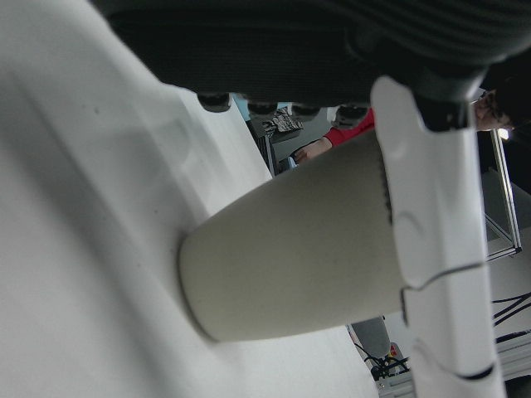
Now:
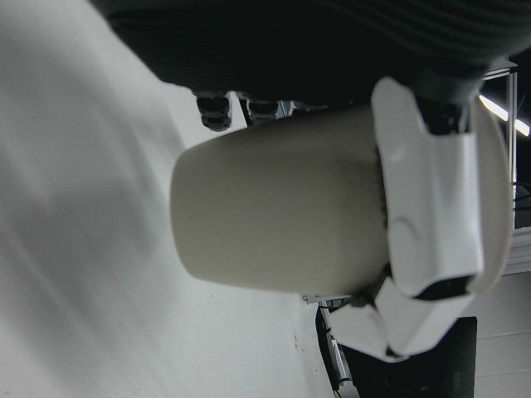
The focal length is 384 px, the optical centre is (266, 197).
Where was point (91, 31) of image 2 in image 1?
[303, 373]
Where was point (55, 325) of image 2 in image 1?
out of view
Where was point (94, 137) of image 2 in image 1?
out of view
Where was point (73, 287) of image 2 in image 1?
out of view
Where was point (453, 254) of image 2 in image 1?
moved
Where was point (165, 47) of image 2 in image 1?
on the gripper
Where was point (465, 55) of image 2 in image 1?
on the gripper
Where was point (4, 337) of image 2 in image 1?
out of view
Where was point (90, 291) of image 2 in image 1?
out of view
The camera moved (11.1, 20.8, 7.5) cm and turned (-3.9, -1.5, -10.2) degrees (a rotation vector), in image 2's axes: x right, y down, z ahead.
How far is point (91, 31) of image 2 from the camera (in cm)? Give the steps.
In image 1: (303, 373)
Lens distortion: small
Corrected for the turn = (303, 373) rotated by (3.9, 1.5, 10.2) degrees = (283, 347)
Shift in y = 347 - 31 = 316 px
Pixels from centre = 347 - 197 = 150 px
Depth = (focal length * move down - pixels from centre * move ahead) / shift = (384 * 20.8 - 150 * 7.5) / 316 = (7987.2 - 1125) / 316 = 6862.2 / 316 = 21.7 cm
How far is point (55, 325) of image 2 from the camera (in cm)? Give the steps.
In image 1: out of view, so can't triangulate
Depth: about 14.9 cm
